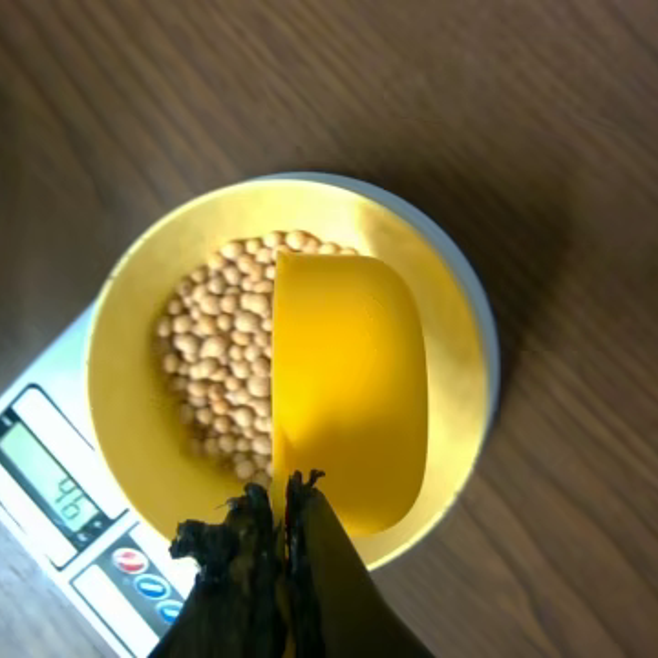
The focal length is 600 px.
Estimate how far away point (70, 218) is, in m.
0.26
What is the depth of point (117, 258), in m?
0.26
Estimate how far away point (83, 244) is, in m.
0.26
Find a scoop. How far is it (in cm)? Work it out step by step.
Pixel: (350, 390)
Edge pixels: (273, 395), (426, 395)
Size in the image = 426 - 273 = 153 px
Physical size ~ 3.1 cm
Depth = focal length * physical size / size in the image = 600 * 3.1 / 153 = 12.2 cm
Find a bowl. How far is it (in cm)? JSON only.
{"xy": [176, 487], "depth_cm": 19.7}
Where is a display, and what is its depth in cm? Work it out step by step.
Pixel: (21, 446)
Edge pixels: (8, 432), (87, 523)
Size in the image = sqrt((87 - 8)**2 + (523 - 432)**2) = 121 px
Physical size ~ 5.2 cm
Depth = focal length * physical size / size in the image = 600 * 5.2 / 121 = 25.8 cm
